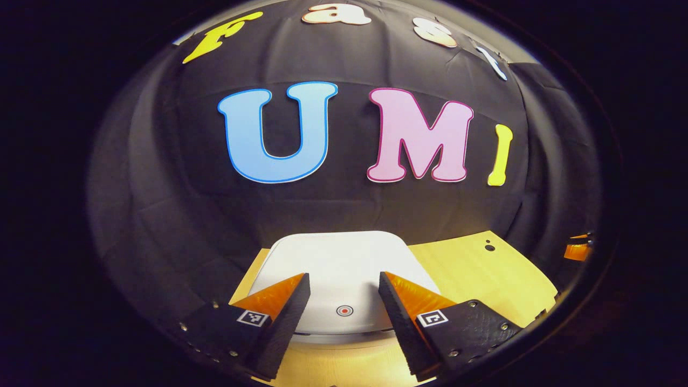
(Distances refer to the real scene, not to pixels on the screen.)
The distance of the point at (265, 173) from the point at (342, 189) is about 22.9 cm.
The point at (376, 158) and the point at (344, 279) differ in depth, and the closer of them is the point at (344, 279).
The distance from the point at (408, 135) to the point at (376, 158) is 12.1 cm.
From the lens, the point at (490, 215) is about 60.3 cm away.
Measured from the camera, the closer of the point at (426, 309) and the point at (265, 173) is the point at (426, 309).
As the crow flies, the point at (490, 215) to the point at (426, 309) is 84.5 cm.
